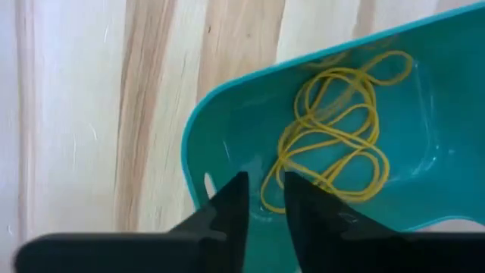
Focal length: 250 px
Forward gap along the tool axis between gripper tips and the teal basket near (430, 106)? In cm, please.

~5.3 centimetres.

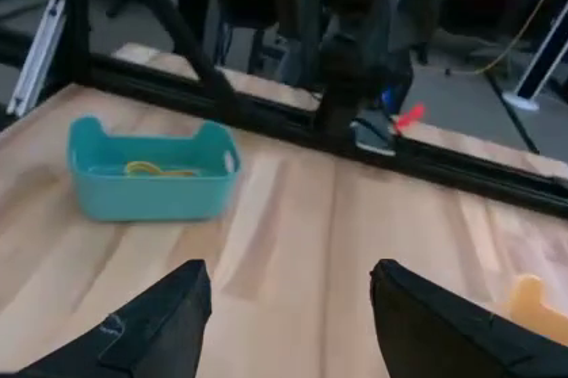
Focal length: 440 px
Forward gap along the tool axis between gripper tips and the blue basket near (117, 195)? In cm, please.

~26.1 centimetres.

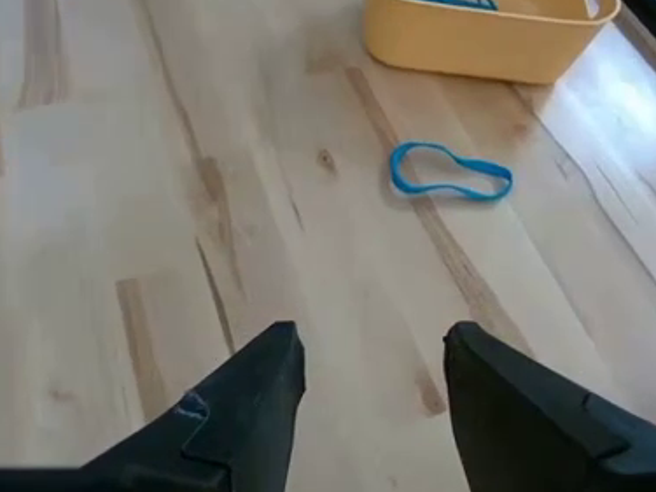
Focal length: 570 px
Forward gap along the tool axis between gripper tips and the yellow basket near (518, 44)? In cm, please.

~26.8 centimetres.

